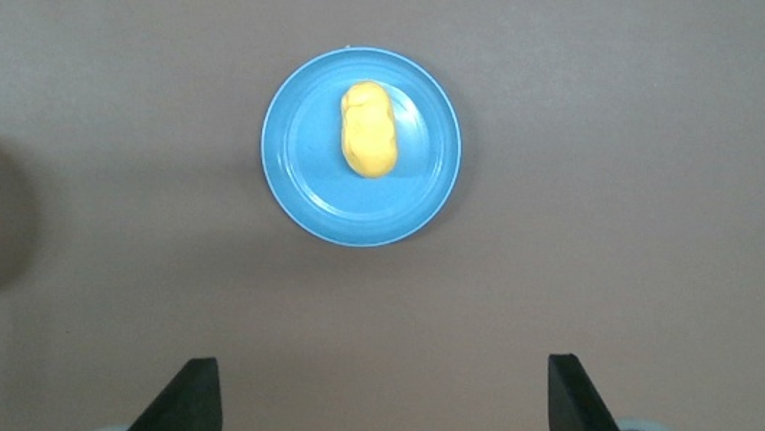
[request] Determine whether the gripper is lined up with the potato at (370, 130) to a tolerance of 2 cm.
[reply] no
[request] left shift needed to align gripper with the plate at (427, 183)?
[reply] no
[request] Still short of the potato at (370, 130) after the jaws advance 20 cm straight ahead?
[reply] yes
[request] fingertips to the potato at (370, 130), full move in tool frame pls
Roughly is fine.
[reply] 3 cm to the left, 5 cm up and 37 cm forward
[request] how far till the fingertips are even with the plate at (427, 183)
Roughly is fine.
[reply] 41 cm
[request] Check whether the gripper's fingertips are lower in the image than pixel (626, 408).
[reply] no
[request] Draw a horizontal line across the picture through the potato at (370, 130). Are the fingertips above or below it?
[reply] below
